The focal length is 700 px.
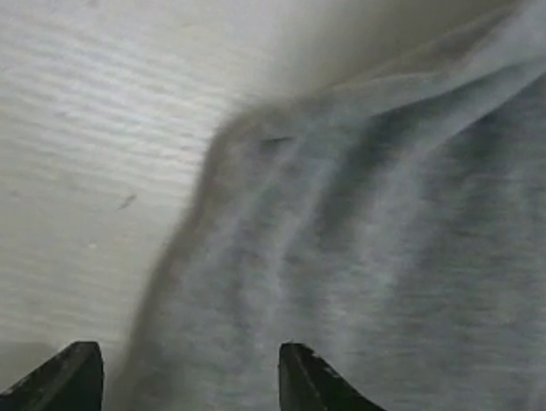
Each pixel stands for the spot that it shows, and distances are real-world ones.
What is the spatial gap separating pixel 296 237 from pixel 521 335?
0.265 feet

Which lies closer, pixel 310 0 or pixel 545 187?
pixel 310 0

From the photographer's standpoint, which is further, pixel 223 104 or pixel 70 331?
pixel 223 104

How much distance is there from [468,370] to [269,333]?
6.6 centimetres

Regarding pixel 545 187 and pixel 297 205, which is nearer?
pixel 297 205

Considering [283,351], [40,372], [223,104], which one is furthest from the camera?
[223,104]

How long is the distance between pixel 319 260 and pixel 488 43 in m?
0.070

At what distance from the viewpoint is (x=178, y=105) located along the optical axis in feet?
0.545

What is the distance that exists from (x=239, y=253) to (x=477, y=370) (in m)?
0.085

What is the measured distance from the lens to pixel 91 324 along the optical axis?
15.5 centimetres

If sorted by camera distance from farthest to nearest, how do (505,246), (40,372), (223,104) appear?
(505,246)
(223,104)
(40,372)

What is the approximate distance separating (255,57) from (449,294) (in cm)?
8.9

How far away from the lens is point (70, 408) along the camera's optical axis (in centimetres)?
11.7

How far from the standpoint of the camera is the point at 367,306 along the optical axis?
195mm

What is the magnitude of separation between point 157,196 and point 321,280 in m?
0.052

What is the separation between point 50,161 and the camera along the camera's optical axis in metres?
0.150

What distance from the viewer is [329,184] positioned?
0.611ft

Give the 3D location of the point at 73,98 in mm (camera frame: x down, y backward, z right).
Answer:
(-23, -152, -44)

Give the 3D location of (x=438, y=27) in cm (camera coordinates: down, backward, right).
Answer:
(-5.0, -20.9, 4.7)

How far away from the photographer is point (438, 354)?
0.204 m

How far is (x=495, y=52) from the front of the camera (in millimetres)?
187

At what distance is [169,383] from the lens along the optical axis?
0.541 feet

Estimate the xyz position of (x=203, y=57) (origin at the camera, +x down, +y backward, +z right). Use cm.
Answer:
(-3.5, -17.0, -1.7)
